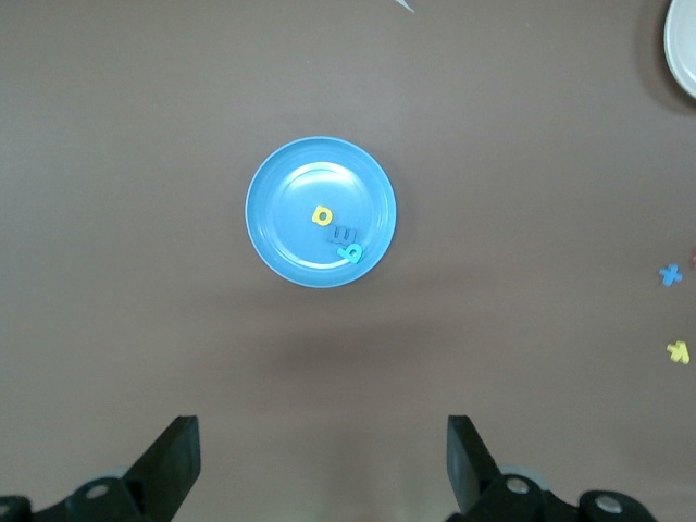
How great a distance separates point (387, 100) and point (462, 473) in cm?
50.7

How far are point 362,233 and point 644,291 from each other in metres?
0.418

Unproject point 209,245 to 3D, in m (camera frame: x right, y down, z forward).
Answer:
(-0.196, -0.028, 0.581)

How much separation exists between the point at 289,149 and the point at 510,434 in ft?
1.739

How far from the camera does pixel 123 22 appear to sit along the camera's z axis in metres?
0.527

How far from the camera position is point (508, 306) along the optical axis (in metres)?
0.605

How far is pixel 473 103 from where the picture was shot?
55.4 cm

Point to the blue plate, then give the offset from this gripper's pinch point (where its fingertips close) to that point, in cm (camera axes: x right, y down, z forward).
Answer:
(289, 208), offset (-7.3, -14.0, 40.4)

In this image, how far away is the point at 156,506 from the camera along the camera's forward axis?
11.8 cm

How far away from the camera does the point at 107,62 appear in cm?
53.6

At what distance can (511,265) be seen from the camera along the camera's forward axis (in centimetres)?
59.4

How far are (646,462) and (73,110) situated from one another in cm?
97.9

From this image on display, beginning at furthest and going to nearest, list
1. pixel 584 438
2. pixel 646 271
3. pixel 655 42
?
pixel 584 438, pixel 646 271, pixel 655 42

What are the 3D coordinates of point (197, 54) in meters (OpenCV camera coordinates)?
(-0.197, -0.271, 0.536)

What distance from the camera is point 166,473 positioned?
12.3 centimetres

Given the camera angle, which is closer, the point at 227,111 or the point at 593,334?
the point at 227,111

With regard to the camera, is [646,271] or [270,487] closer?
[646,271]

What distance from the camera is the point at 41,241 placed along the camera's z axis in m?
0.576
